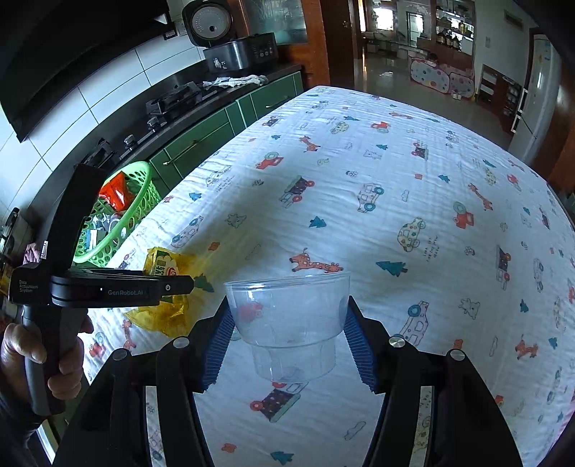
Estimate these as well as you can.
The camera is separated from the surface at <467, 334> by 0.147m.
In camera coordinates, the surface at <341, 425> has a depth of 0.133m.
In camera coordinates, the surface at <246, 314> has a depth of 0.091m.
The distance of the surface at <161, 212> from the surface at <467, 334> is about 0.427m.
